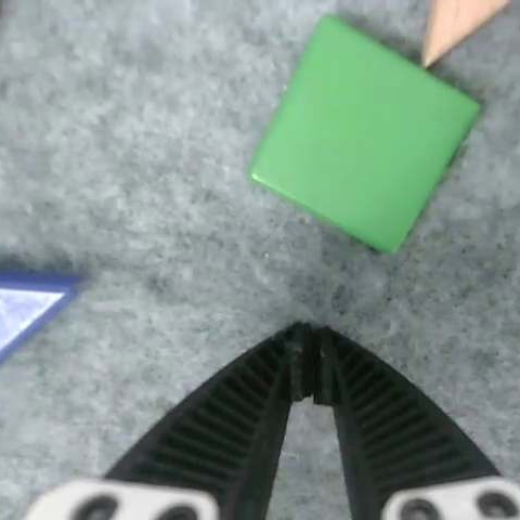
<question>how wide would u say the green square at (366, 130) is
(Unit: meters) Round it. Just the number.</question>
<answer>0.03</answer>
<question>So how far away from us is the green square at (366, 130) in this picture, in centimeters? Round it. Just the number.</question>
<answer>10</answer>
